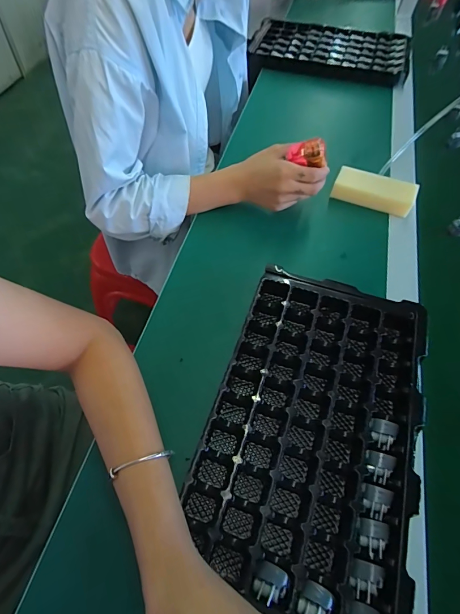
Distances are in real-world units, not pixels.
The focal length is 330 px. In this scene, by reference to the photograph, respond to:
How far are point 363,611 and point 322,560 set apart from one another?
0.147 feet

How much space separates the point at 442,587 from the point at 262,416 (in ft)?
1.036

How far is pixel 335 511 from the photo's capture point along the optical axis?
30.8cm

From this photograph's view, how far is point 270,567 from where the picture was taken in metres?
0.257

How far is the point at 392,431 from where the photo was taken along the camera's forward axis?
1.095 ft

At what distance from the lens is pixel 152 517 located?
8.71 inches

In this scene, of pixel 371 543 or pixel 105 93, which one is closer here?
pixel 371 543

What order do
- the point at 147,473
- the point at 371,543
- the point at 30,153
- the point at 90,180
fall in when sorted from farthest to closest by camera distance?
the point at 30,153 → the point at 90,180 → the point at 371,543 → the point at 147,473

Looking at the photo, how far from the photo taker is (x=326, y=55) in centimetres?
84.4

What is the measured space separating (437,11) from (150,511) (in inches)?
59.24

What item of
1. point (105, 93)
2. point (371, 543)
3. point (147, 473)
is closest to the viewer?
point (147, 473)

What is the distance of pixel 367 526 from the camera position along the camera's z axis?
28.0 centimetres

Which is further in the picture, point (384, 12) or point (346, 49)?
point (384, 12)

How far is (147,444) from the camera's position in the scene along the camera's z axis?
0.849 feet

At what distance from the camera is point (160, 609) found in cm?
17.9

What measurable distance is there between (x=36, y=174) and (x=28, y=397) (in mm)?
1579

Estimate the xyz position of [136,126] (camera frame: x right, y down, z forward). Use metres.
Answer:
(-0.129, -0.236, 0.458)

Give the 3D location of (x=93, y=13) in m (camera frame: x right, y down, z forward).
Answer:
(-0.147, -0.304, 0.370)

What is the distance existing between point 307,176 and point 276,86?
1.575 ft

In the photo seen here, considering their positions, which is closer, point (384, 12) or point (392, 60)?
point (392, 60)

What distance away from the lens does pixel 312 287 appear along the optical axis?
0.430 metres

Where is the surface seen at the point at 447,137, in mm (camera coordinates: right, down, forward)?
(416, -319, 713)

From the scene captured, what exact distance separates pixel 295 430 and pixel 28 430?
0.349 meters
